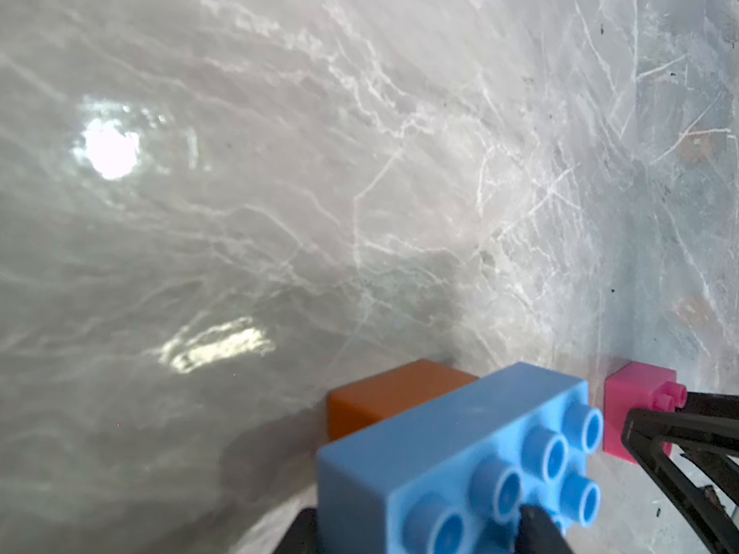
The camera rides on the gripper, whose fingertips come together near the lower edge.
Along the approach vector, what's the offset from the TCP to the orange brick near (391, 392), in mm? Approximately 25 mm.
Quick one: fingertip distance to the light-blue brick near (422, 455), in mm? That's about 22 mm.
